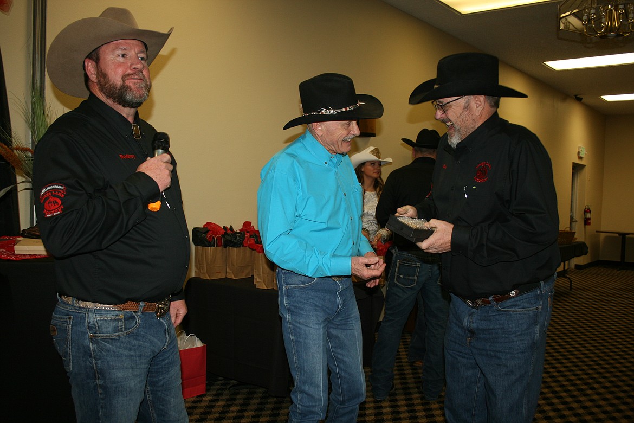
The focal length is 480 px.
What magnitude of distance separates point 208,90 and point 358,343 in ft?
7.48

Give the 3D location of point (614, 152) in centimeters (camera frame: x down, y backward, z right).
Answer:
(-154, -1256, 770)

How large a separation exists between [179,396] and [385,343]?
70.8 inches

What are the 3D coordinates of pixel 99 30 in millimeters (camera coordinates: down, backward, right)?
(-634, -1702, -762)

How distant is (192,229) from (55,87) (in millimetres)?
1206

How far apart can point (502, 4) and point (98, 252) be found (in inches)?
219

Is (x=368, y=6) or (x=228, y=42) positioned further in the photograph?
(x=368, y=6)

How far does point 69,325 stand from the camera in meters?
1.51

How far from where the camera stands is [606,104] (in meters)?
11.2

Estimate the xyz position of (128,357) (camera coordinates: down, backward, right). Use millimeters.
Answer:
(472, -1567, -609)

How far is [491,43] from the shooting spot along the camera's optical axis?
7059 mm

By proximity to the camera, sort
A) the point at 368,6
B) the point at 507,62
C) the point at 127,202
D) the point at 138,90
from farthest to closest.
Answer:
the point at 507,62
the point at 368,6
the point at 138,90
the point at 127,202

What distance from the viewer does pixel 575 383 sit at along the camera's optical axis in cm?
376

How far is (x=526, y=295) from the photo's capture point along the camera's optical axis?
183 cm

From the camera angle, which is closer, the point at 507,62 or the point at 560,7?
the point at 560,7

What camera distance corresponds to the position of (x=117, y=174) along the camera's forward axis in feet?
5.31

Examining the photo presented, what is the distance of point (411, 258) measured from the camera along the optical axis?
3.31 meters

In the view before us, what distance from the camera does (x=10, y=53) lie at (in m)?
2.54

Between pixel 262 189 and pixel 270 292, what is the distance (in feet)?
3.86

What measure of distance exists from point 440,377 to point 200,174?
2208 millimetres

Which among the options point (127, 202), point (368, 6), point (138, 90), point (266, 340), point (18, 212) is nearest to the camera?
point (127, 202)

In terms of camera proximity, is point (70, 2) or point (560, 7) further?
point (560, 7)

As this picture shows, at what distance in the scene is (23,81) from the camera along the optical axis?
2609mm
